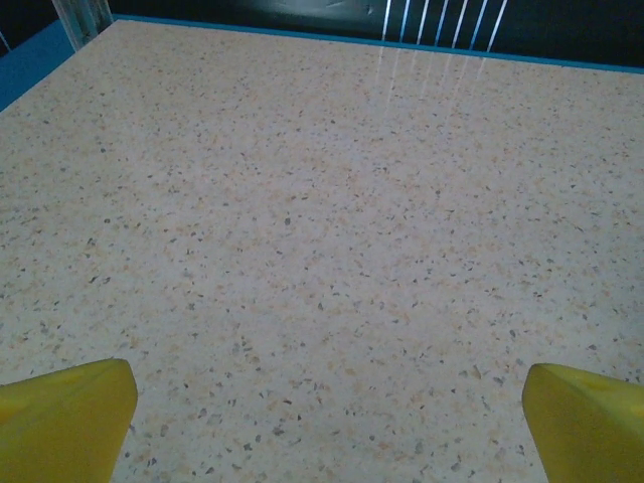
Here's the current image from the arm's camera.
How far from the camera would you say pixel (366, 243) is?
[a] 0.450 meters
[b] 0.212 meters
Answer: [b] 0.212 meters
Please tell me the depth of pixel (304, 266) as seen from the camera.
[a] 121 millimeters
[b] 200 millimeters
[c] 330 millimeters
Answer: [b] 200 millimeters
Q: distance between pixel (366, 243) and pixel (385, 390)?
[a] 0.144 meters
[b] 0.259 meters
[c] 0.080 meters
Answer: [c] 0.080 meters
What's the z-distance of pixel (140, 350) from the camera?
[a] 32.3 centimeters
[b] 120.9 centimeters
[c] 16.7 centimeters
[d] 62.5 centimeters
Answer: [c] 16.7 centimeters
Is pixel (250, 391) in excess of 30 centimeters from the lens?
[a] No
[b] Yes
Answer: [a] No
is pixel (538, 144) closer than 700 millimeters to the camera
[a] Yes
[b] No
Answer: [a] Yes
